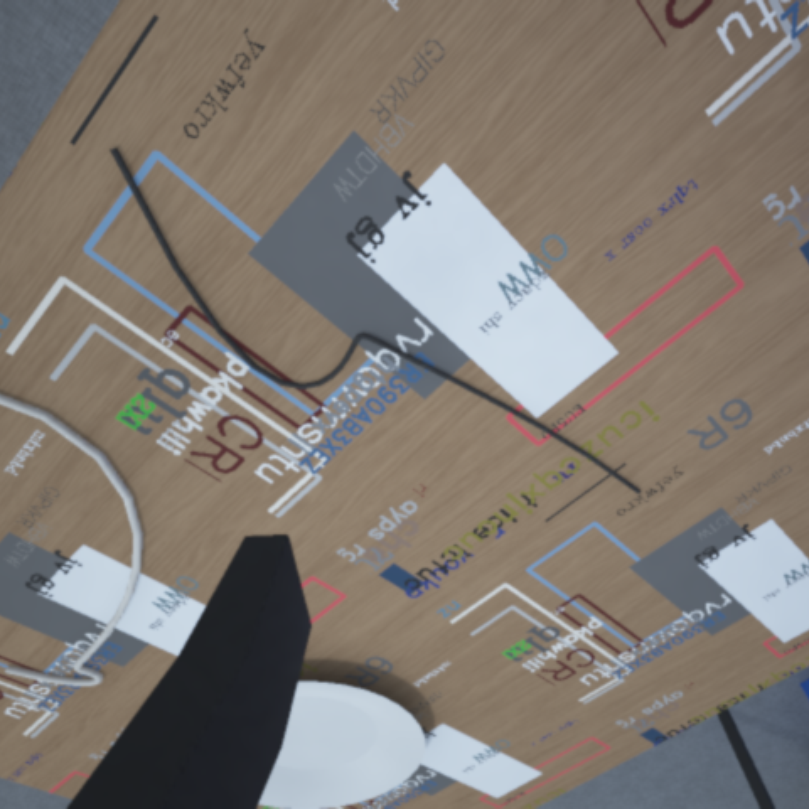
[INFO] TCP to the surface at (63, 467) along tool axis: 10.5 inches
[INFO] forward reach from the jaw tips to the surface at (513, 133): 11.1 inches
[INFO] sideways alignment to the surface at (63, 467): 11.8 inches left
